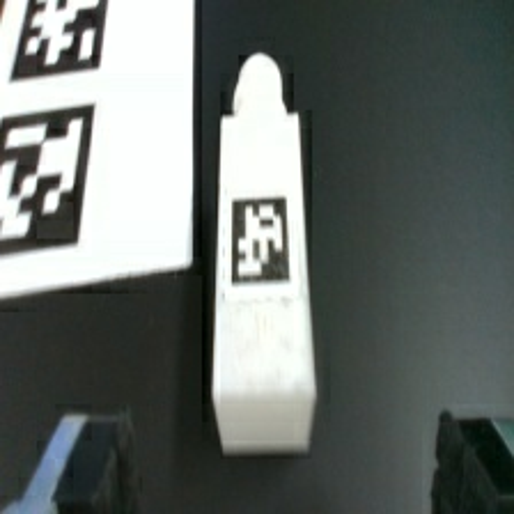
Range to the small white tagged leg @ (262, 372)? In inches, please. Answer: The depth is 4.3 inches.
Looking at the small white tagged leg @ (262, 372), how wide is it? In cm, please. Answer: 2.9 centimetres or so.
